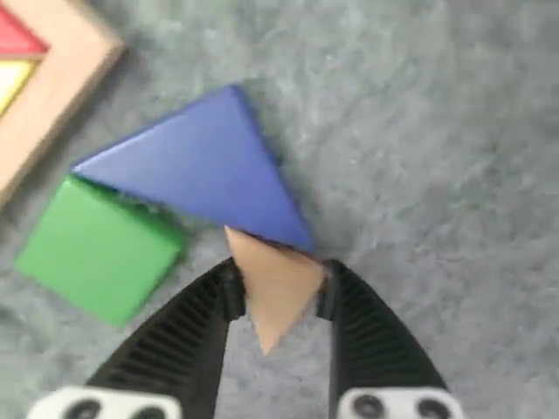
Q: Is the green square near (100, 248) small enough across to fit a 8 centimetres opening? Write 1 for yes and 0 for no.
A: 1
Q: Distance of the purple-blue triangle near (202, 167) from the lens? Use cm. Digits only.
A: 10.1
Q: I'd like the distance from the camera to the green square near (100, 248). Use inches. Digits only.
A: 4.4
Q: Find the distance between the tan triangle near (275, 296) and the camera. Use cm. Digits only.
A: 11.6
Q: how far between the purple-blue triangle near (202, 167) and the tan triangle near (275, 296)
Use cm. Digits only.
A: 4.4
